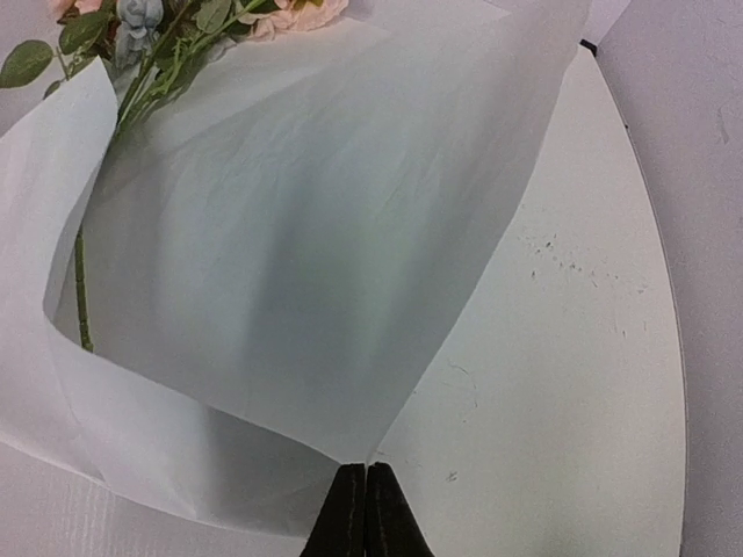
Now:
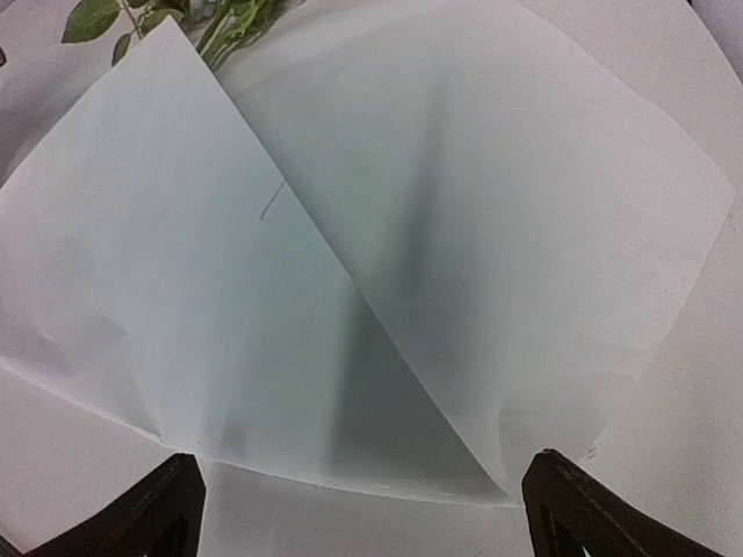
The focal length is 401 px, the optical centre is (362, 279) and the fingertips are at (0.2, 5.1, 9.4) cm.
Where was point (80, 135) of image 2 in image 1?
[11, 183]
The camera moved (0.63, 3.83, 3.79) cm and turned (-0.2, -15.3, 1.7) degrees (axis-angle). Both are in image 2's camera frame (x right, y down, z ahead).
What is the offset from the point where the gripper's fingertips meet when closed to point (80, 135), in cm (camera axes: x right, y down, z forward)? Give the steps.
Match in image 1: (11, 183)
Lens distortion: too large to triangulate
Depth by eye ≈ 21.0 cm
Right of the camera ≈ -18.9 cm
Down from the camera ≈ -9.6 cm
Offset = (right, down, depth) - fingertips = (-18.9, -9.6, 21.0) - (0.2, 5.1, 9.4) = (-19.1, -14.7, 11.6) cm
Is that point where the fingertips would close? no
